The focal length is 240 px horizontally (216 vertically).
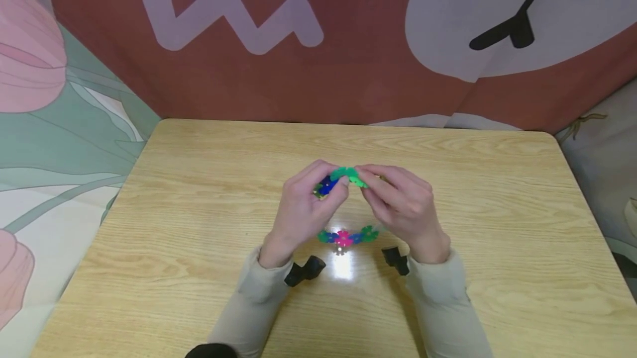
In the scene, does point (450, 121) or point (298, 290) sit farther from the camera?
point (450, 121)

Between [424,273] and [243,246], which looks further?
[243,246]

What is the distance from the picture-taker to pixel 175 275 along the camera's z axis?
447mm

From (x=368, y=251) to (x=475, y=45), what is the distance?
442mm

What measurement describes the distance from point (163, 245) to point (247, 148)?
0.960 ft

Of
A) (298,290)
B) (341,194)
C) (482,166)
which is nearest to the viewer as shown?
(341,194)

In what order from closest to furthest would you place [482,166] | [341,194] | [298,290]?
[341,194]
[298,290]
[482,166]

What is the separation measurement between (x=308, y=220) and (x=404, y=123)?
1.465ft

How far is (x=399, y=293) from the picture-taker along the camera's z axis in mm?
411

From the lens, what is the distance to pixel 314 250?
0.46m

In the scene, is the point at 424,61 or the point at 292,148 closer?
the point at 424,61

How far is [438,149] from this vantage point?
0.55 meters

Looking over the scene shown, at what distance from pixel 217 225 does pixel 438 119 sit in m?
0.56

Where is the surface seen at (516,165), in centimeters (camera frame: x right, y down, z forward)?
(44.0, -3.4, 51.7)

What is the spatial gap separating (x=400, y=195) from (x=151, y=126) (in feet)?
2.16

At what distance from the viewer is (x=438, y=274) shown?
0.922 feet

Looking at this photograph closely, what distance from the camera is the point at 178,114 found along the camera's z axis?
613mm

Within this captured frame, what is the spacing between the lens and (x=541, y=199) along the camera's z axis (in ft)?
1.56

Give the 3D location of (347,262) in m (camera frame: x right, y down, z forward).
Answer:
(0.058, 0.174, 0.443)

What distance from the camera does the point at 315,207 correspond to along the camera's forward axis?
10.54 inches

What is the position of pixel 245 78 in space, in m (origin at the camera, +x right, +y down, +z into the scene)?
(-0.146, -0.231, 0.486)

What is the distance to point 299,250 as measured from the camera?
0.46 m

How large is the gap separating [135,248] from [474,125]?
80.4cm
